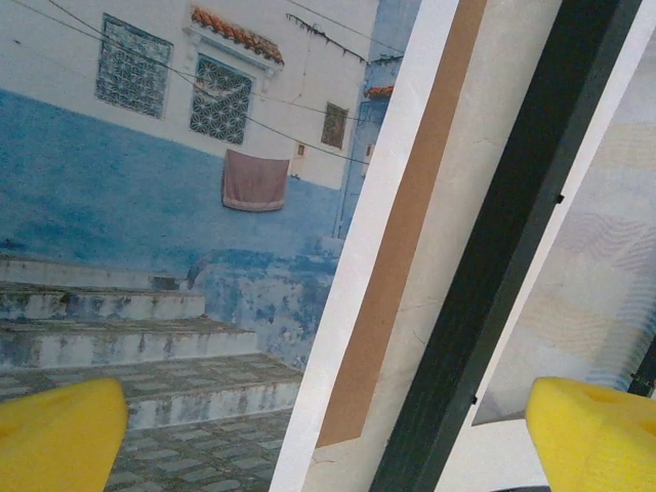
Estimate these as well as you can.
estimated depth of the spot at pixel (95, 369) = 122mm
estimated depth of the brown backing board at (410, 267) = 187mm
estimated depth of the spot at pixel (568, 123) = 177mm
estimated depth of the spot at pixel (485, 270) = 195mm
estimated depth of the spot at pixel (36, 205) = 102mm
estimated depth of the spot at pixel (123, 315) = 122mm
